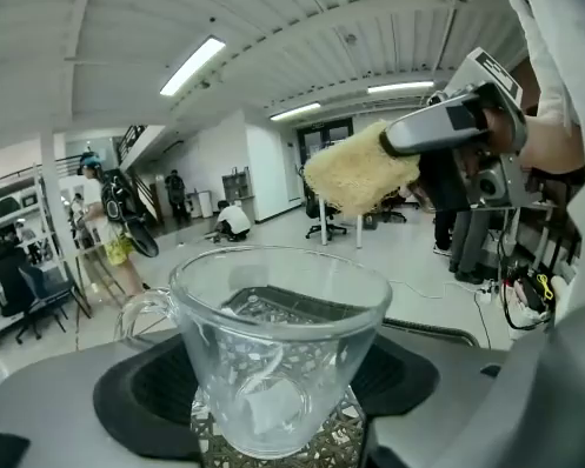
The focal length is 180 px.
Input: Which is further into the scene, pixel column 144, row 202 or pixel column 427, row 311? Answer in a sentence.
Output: Pixel column 144, row 202 is further.
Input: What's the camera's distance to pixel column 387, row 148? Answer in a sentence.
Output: I'd estimate 11 centimeters.
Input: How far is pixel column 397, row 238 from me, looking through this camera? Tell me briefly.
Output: 254 centimeters, roughly.
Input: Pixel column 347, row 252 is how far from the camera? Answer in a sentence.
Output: It's roughly 227 centimeters from the lens.
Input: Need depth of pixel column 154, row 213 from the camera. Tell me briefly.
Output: Estimated at 447 centimeters.
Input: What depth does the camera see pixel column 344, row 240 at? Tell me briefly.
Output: Around 264 centimeters.
